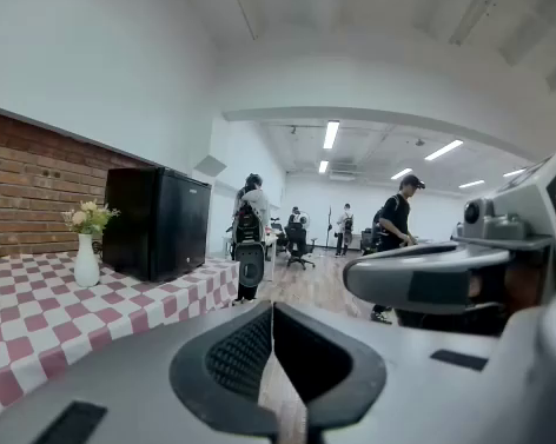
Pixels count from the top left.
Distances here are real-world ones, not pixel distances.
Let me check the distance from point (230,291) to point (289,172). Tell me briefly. The distance of point (230,291) from point (289,172) is about 5206 millimetres.
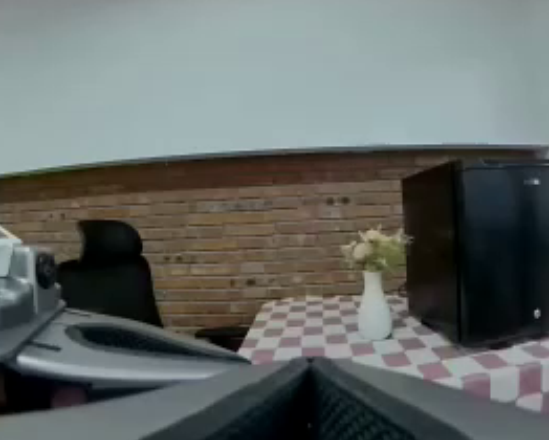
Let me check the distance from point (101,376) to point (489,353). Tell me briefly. The distance of point (101,376) from point (489,353) is about 863 millimetres.
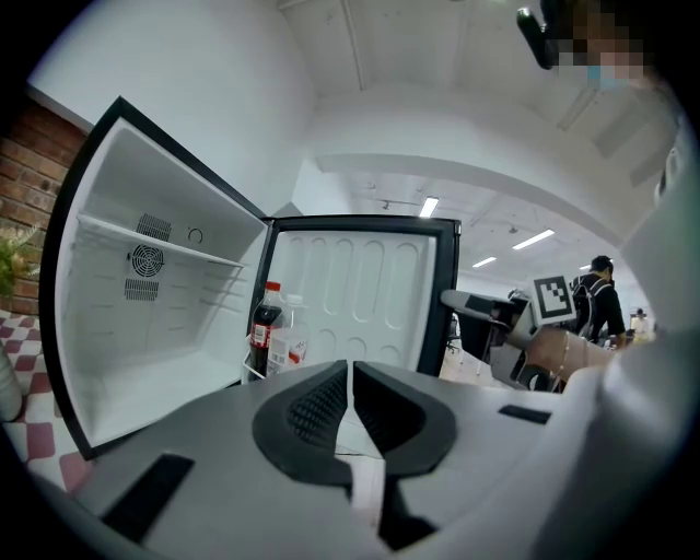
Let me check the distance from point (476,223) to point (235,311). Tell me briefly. The distance of point (476,223) from point (235,311) is about 4533 millimetres.
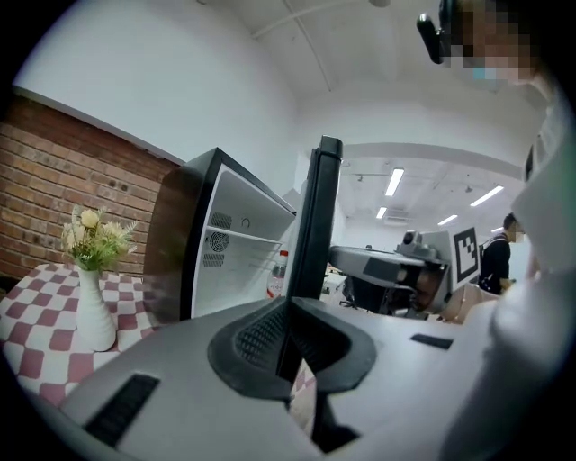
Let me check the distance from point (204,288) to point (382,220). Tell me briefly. The distance of point (204,288) from point (382,220) is about 5769 millimetres.
